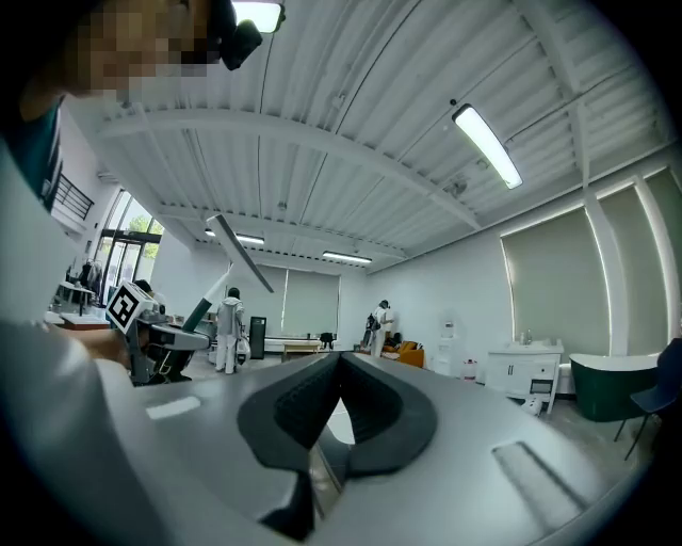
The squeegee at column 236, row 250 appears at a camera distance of 239 millimetres.
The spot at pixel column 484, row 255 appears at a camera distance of 2500 millimetres.
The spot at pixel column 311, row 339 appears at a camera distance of 5004 millimetres.
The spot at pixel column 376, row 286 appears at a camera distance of 5470 millimetres.
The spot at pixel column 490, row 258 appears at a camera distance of 2378 millimetres.
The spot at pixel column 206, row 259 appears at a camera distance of 4129 millimetres.
